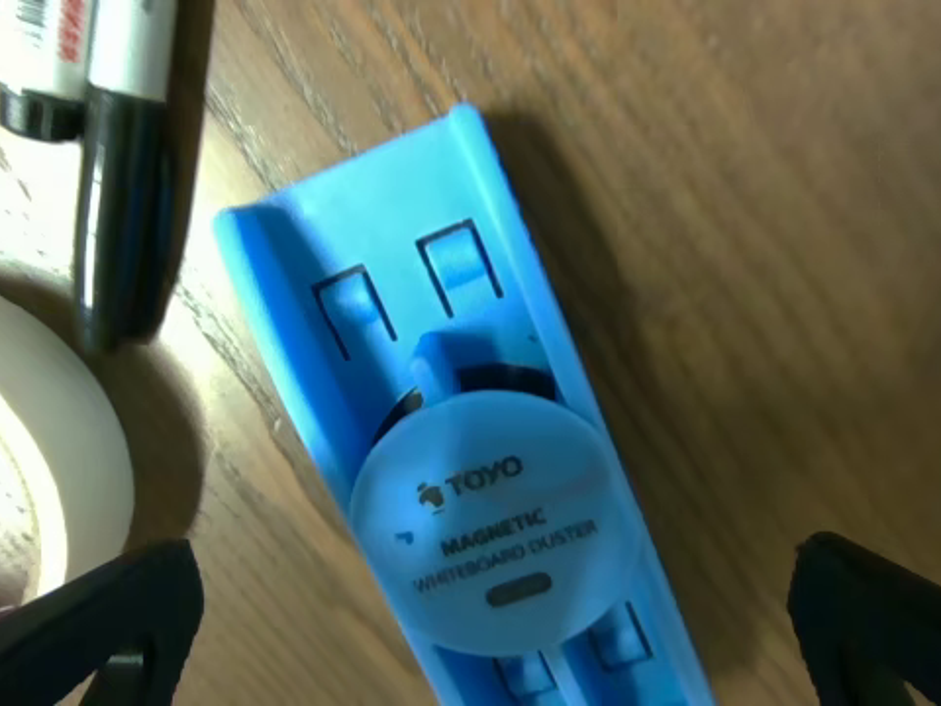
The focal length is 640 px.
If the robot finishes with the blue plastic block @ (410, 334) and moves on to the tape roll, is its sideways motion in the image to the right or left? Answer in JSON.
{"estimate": "left"}
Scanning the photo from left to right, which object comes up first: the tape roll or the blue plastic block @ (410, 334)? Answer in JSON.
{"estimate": "the tape roll"}
